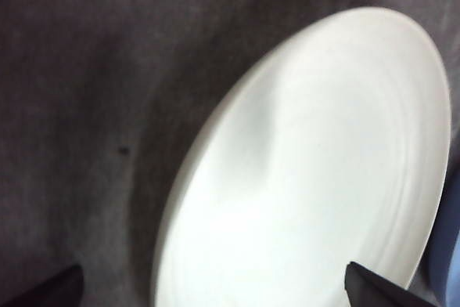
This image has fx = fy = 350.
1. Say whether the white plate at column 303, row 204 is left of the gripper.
No.
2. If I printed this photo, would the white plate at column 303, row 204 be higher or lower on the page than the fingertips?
Higher.
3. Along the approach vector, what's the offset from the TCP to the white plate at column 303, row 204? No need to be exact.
6cm.
